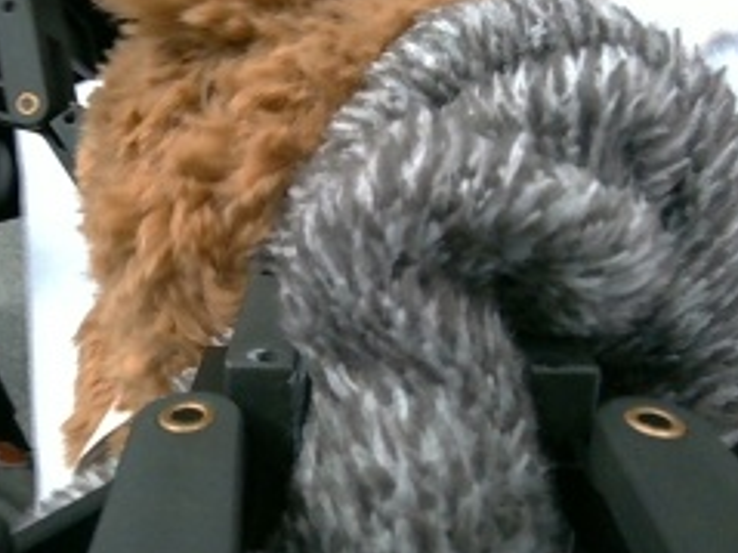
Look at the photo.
(1) How far away from the viewer does the point at (7, 369) sit, in centimeters? Roughly is fine. Digits only.
Solution: 128
(2) How far away from the viewer does the point at (143, 468) sit, in centimeters? Roughly is fine. Digits only.
Solution: 6
(3) How far away from the viewer does the point at (637, 233) sit, in centimeters? Roughly is fine. Digits only.
Solution: 8
(4) How far away from the viewer does the point at (10, 421) sit, in centimeters? Roughly is fine. Digits only.
Solution: 55
(5) How far away from the viewer does the point at (362, 214) sit, in centimeters? Roughly is fine. Digits only.
Solution: 7
(6) How far away from the viewer does the point at (628, 440) sit, in centimeters? Roughly is fine. Digits only.
Solution: 7
